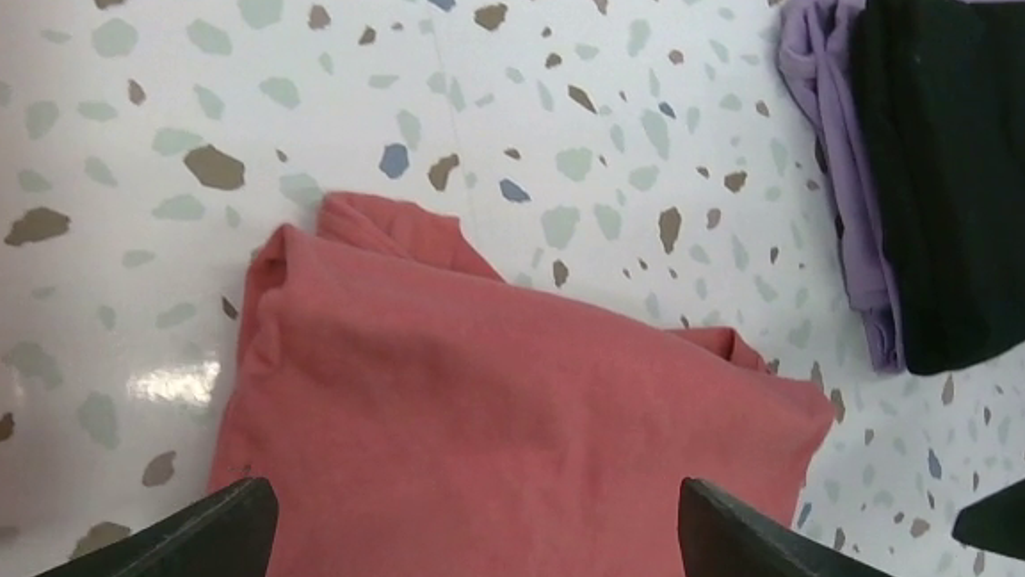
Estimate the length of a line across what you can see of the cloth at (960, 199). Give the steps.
Real size: about 21.3 cm
Edge pixels: (960, 2), (960, 367)
Size in the image = 367 - 2 = 365 px
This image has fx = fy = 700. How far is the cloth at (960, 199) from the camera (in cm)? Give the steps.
Distance from the camera = focal length * real size / size in the image = 700 * 21.3 / 365 = 40.8 cm
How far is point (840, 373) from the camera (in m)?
0.415
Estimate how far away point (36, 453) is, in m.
0.225
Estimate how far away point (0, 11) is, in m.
0.228
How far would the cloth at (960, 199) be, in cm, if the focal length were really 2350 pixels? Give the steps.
Distance from the camera = focal length * real size / size in the image = 2350 * 21.3 / 365 = 137.1 cm
